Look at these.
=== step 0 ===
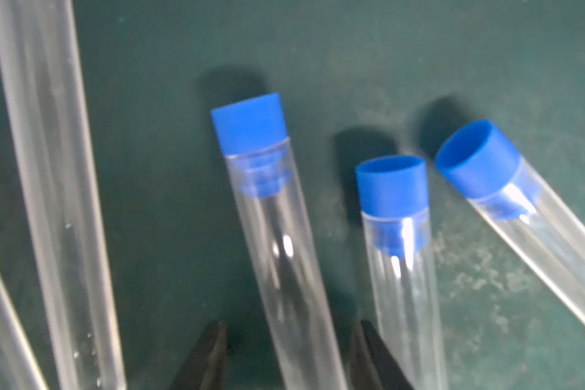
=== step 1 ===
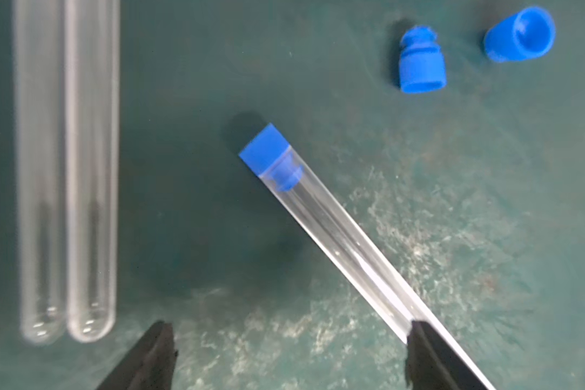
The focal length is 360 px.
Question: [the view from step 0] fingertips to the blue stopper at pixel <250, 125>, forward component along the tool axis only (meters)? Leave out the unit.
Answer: 0.010

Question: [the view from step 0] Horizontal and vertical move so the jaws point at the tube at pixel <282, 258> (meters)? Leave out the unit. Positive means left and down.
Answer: (0.002, -0.026)

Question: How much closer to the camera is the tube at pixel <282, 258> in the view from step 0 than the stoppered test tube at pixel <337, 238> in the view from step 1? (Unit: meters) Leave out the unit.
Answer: 0.047

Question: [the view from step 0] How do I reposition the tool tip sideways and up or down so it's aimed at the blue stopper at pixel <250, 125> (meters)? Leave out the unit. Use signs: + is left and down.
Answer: (0.009, -0.056)

